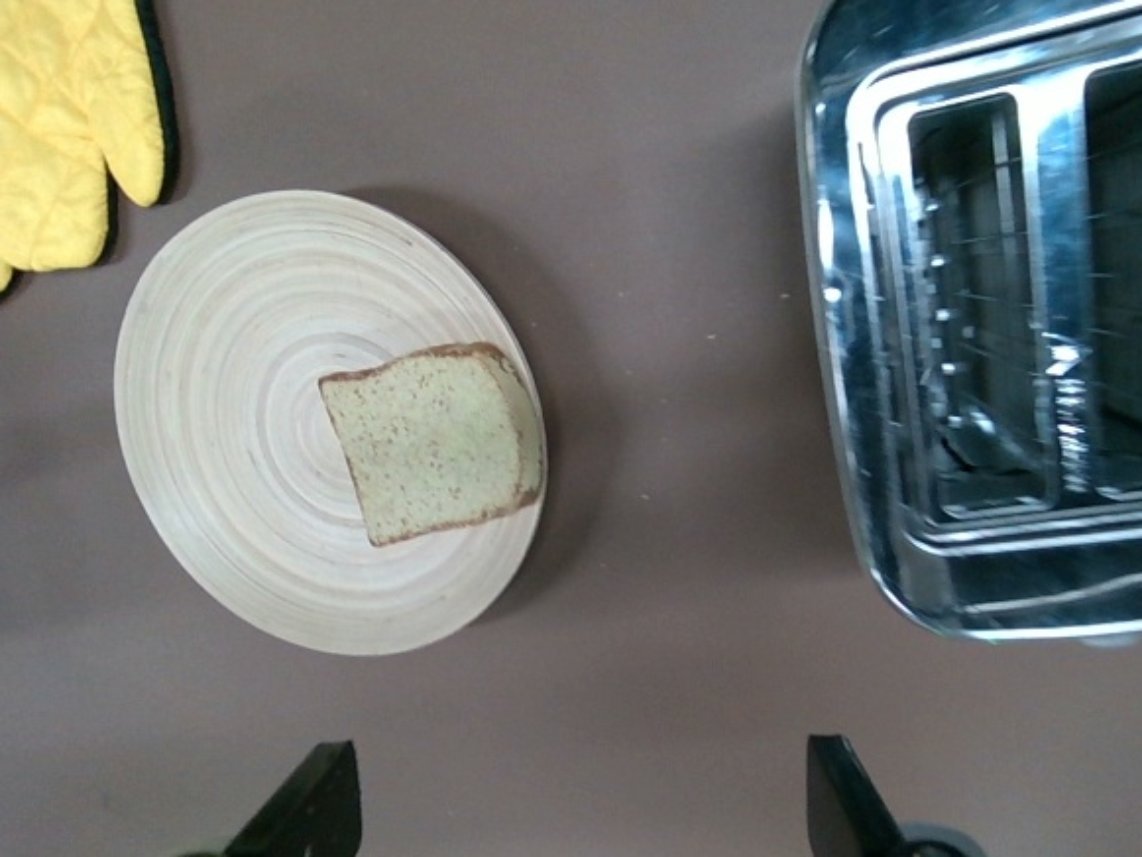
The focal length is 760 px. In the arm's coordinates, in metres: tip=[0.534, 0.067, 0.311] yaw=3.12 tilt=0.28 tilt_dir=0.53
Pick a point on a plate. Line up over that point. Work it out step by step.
Plate: pixel (295, 285)
Going straight down, the gripper lands at: (734, 438)
Error right in the picture ≈ -0.275 m
Error up in the picture ≈ 0.095 m
Picture right, in the arm's axes = (cos(yaw), sin(yaw)) = (cos(3.12), sin(3.12)) = (-1.000, 0.022)
Picture up, in the arm's axes = (-sin(yaw), cos(yaw)) = (-0.022, -1.000)
Move = error right · picture right + error up · picture up = -0.275 · (-1.000, 0.022) + 0.095 · (-0.022, -1.000) = (0.273, -0.101) m
New position = tip + move = (0.534, 0.067) + (0.273, -0.101) = (0.807, -0.034) m
Distance to move = √(0.273² + (-0.101)²) = 0.291 m
Already lined up (within 0.02 m)? 0.291 ≥ 0.02, so no
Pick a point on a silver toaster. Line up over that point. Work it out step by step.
Silver toaster: pixel (1028, 175)
Going straight down, the gripper lands at: (734, 438)
Error right in the picture ≈ 0.110 m
Error up in the picture ≈ 0.128 m
Picture right, in the arm's axes = (cos(yaw), sin(yaw)) = (cos(3.12), sin(3.12)) = (-1.000, 0.022)
Picture up, in the arm's axes = (-sin(yaw), cos(yaw)) = (-0.022, -1.000)
Move = error right · picture right + error up · picture up = 0.110 · (-1.000, 0.022) + 0.128 · (-0.022, -1.000) = (-0.113, -0.126) m
New position = tip + move = (0.534, 0.067) + (-0.113, -0.126) = (0.421, -0.059) m
Distance to move = √((-0.113)² + (-0.126)²) = 0.169 m
Already lined up (within 0.02 m)? 0.169 ≥ 0.02, so no
